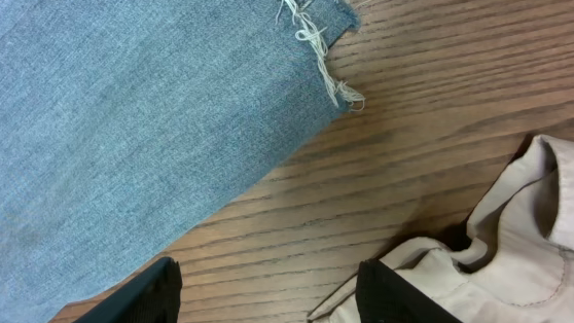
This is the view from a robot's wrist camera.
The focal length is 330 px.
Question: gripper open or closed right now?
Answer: Open

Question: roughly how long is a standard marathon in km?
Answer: About 42.2 km

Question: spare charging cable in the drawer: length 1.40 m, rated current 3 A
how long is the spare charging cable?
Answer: 1.40 m

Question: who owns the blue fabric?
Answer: Can't tell who owns it from the photo.

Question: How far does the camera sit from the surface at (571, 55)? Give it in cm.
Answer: The z-distance from the camera to the surface at (571, 55) is 15.3 cm.

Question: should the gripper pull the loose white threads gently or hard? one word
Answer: Gently

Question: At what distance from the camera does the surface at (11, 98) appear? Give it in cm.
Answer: From the lens, the surface at (11, 98) is about 19.6 cm away.

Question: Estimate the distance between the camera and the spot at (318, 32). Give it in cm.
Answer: The camera sees the spot at (318, 32) at a depth of 16.4 cm.

